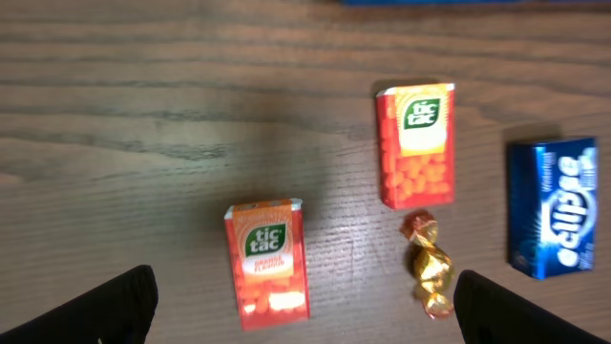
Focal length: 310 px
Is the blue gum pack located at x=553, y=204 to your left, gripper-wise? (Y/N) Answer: N.
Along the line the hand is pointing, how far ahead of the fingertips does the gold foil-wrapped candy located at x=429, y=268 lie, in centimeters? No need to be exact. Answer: About 6 cm.
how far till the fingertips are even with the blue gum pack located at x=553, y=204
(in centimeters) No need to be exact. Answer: About 8 cm.
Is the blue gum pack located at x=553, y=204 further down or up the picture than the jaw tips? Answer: Up.
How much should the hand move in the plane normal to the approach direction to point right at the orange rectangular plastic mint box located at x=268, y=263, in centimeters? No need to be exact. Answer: 2 cm left; 4 cm down.
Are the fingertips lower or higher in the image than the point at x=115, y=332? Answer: Higher.
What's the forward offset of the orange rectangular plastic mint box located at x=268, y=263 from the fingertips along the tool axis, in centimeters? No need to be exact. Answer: About 5 cm.
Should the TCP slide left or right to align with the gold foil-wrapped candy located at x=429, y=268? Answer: Right.
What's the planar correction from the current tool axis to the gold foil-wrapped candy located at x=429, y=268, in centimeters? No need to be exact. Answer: 7 cm right; 5 cm down.
